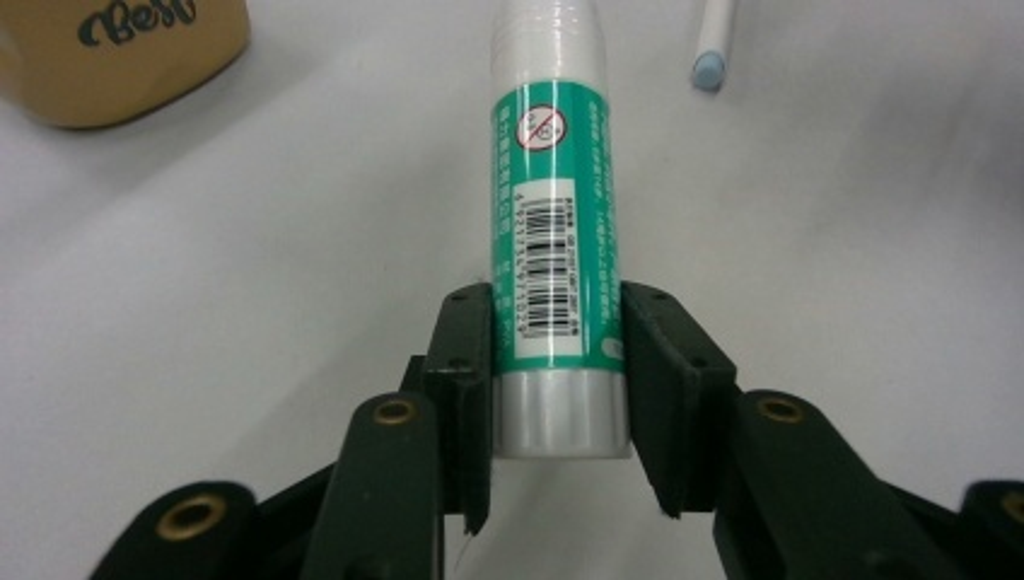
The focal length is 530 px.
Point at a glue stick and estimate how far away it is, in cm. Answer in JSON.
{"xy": [559, 380], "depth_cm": 7.4}
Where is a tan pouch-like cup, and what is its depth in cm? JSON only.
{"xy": [100, 56], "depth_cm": 14.8}
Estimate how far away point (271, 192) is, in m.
0.164
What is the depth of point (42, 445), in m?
0.123
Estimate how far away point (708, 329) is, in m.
0.156
